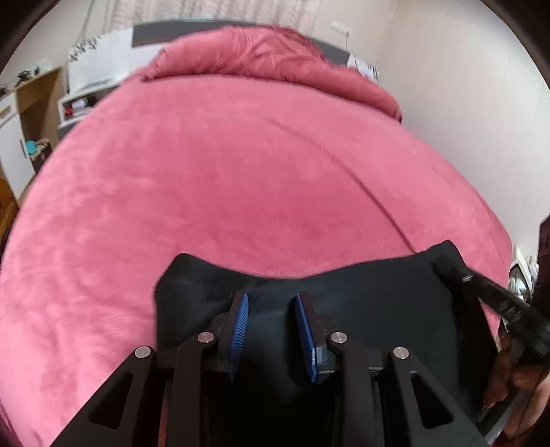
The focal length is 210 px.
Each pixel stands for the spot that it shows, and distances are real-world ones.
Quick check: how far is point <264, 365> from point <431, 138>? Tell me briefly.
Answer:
About 85.4 inches, straight-line.
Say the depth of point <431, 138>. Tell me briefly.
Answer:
Roughly 52.6 inches.
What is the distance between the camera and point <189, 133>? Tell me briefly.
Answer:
11.8 inches, roughly.
